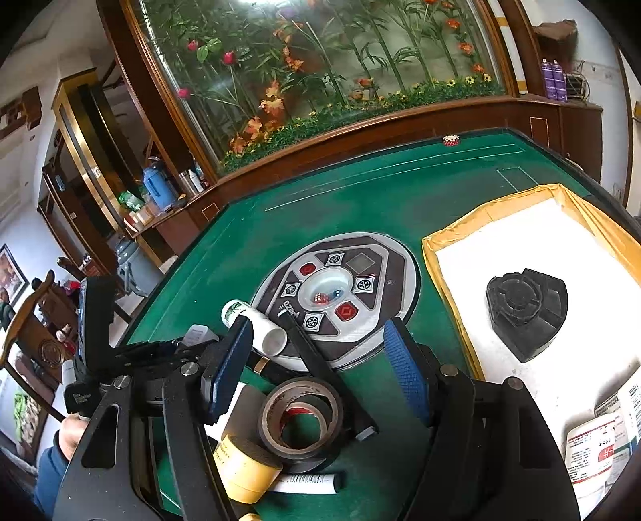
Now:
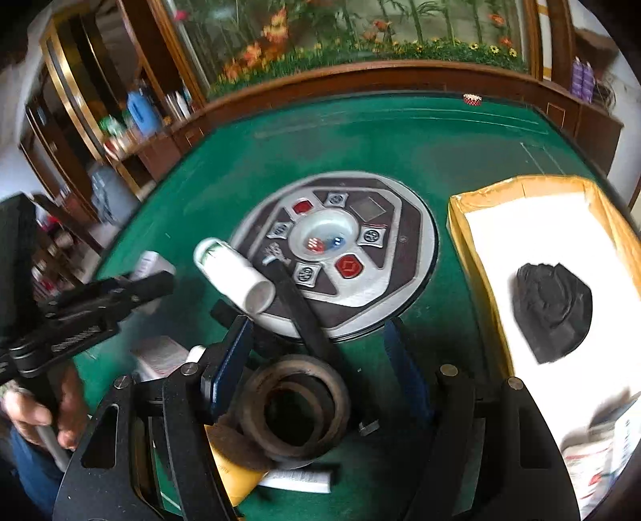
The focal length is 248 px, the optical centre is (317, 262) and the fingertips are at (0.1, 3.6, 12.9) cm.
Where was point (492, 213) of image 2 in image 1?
[462, 245]
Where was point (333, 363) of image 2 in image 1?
[332, 383]
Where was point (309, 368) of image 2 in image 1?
[312, 386]
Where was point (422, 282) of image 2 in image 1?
[407, 314]
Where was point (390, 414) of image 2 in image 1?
[384, 425]
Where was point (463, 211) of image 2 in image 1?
[434, 249]
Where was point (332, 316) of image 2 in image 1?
[334, 351]
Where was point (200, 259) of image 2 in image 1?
[225, 316]
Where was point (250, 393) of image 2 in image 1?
[266, 411]
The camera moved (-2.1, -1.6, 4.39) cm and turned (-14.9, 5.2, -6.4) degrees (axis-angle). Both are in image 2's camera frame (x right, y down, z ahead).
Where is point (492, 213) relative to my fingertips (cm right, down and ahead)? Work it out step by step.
In image 1: (462, 245)
Lens distortion: too large to triangulate
Depth ≈ 16.4 cm
Right of the camera ≈ 14.5 cm
Down from the camera ≈ -4.0 cm
From the fingertips = (right, down, depth) − fingertips = (14.5, -4.0, 16.4) − (0.1, 3.6, 12.9) = (14.4, -7.6, 3.5) cm
Between the fingers? no
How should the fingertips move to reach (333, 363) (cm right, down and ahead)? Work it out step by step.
In image 1: (332, 383)
Lens distortion: too large to triangulate
Depth ≈ 13.9 cm
Right of the camera ≈ 1.0 cm
Down from the camera ≈ 6.1 cm
From the fingertips = (right, down, depth) − fingertips = (1.0, 6.1, 13.9) − (0.1, 3.6, 12.9) = (0.9, 2.5, 1.0) cm
Between the fingers? no
